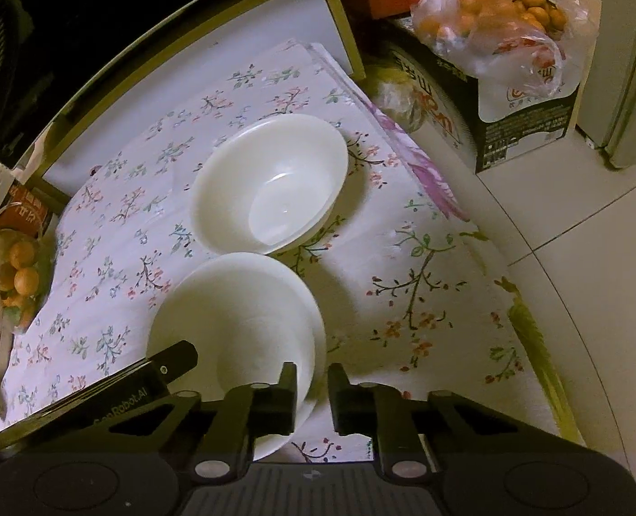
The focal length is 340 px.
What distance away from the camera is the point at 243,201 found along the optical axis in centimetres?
24.9

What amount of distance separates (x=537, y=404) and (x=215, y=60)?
45.6 cm

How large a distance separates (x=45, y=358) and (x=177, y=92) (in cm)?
36.1

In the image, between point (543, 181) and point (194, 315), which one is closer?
point (194, 315)

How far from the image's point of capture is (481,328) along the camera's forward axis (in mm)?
163

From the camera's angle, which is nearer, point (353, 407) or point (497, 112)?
point (353, 407)

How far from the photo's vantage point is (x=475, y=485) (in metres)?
0.04

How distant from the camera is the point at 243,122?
0.31 m

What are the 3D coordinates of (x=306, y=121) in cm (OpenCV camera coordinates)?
(-0.8, -9.4, 21.8)

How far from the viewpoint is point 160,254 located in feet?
0.89

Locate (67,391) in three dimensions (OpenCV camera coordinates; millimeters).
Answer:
(-253, 127, 248)

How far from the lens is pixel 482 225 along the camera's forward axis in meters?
0.50

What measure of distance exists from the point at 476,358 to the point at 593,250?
458 millimetres

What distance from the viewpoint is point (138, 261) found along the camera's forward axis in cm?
27.8

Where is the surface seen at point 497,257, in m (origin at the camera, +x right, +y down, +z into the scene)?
(0.115, -0.002, 0.193)

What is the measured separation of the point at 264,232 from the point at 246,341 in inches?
3.38

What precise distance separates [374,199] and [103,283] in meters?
0.27

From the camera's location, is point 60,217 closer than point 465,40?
No

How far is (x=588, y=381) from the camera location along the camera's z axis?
35.0 centimetres

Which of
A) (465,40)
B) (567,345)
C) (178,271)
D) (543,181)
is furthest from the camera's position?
(543,181)

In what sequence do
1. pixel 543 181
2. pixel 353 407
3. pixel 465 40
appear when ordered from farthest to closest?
1. pixel 543 181
2. pixel 465 40
3. pixel 353 407

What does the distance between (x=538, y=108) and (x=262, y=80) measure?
433 mm

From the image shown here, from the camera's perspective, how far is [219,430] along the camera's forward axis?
65 mm
